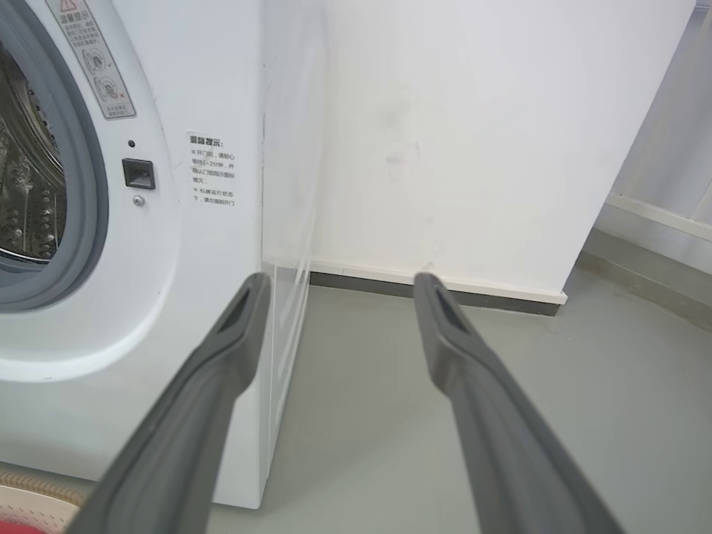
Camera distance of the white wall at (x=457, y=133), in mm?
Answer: About 825 millimeters.
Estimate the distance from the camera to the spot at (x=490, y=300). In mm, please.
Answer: About 1026 millimeters.
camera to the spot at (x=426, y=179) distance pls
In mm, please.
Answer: About 877 millimeters.
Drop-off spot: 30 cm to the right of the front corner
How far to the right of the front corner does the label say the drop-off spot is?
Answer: The label says it is 30 cm to the right.
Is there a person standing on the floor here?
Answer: No, nobody is there.
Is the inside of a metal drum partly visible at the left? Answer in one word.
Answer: Yes
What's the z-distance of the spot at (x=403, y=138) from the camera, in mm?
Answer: About 835 millimeters.
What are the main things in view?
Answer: Washing machine, white panel, grey floor, gripper fingers
